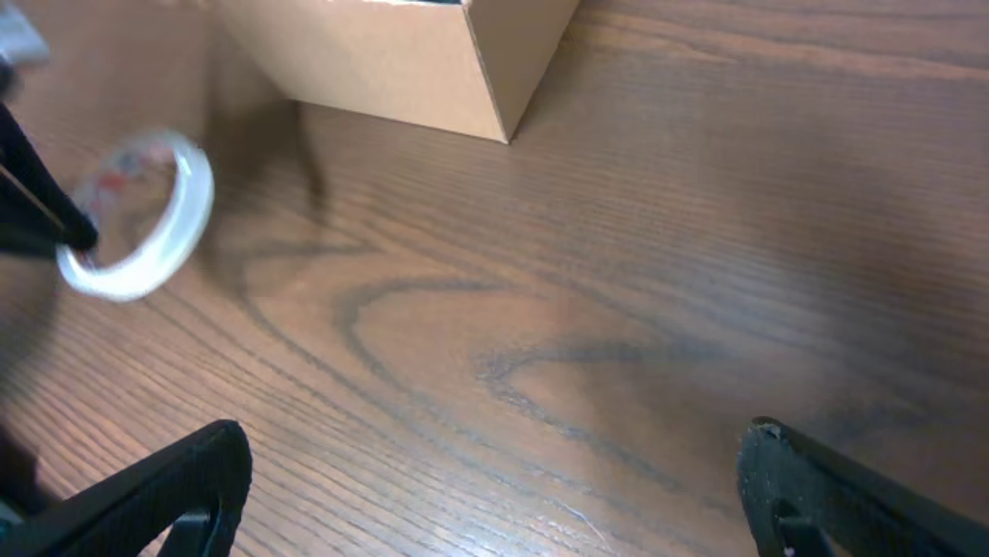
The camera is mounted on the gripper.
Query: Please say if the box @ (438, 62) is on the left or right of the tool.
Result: Left
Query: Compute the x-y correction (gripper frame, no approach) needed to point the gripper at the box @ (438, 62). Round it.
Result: 0.03 m left, 0.06 m up
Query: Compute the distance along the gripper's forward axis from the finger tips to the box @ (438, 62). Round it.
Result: 0.22 m
